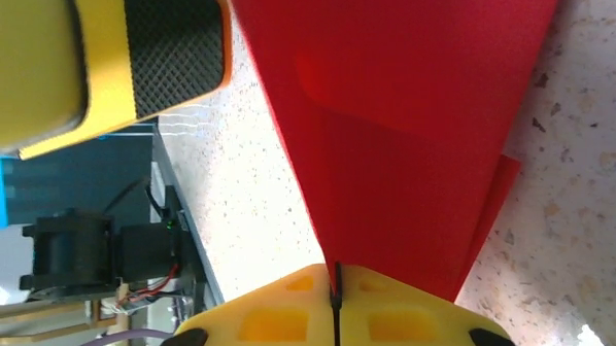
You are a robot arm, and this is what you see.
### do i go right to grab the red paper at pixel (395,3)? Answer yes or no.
Yes

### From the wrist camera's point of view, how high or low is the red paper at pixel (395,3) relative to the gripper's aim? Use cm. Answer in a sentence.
Seen from the wrist camera, the red paper at pixel (395,3) sits off the gripper axis vertically, at 5.9 cm up.

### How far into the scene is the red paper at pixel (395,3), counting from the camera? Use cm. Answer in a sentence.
The red paper at pixel (395,3) lies at roughly 9.3 cm from the camera.

